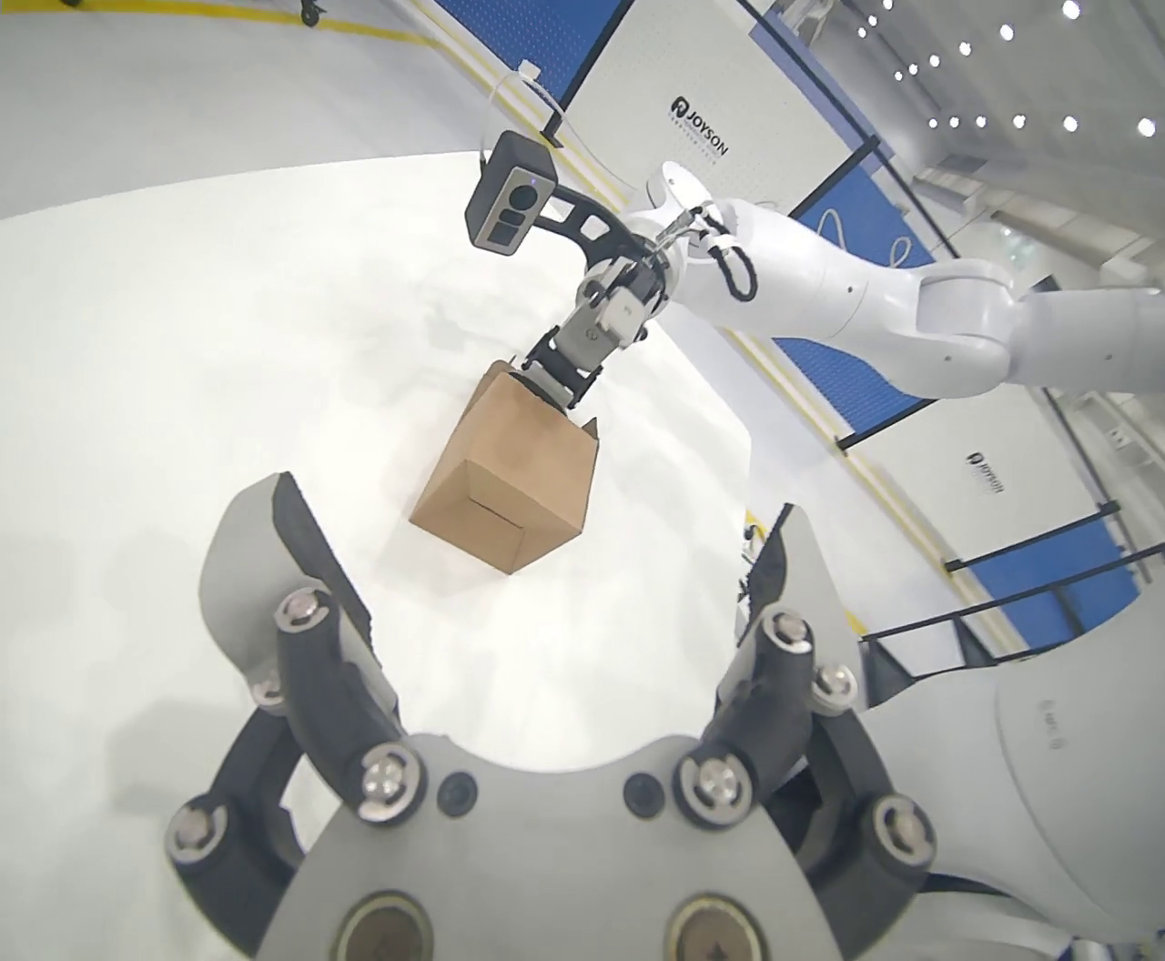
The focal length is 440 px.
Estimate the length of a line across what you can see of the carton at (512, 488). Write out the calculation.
Physical size ≈ 13.8 cm
Endpoints: (476, 557), (566, 389)
Apparent size = √((566 − 476)² + (557 − 389)²) = 191 px
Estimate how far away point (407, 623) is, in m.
0.25
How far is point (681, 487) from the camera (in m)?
0.51
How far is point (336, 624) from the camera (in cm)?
7.4
